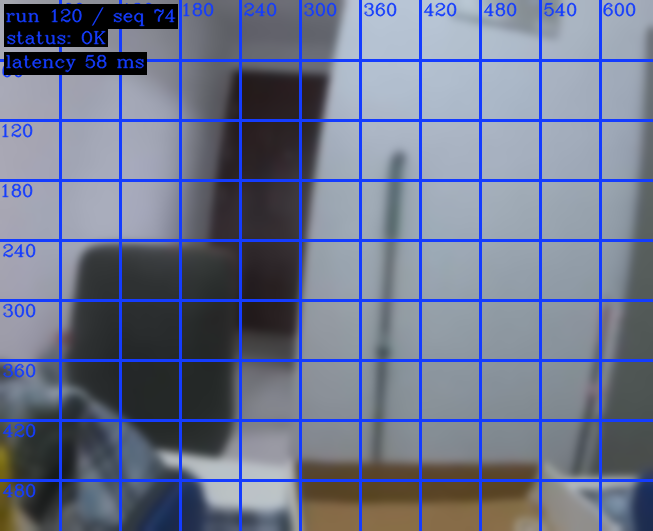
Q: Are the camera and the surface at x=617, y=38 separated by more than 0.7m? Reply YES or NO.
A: YES.
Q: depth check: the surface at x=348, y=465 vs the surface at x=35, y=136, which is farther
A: The surface at x=35, y=136.
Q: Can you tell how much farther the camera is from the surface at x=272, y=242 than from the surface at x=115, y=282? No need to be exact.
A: 3.2m.
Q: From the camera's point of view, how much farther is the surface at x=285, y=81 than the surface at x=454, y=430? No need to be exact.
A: 2.7m.
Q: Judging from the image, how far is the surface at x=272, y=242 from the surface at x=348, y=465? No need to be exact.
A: 3.8m.
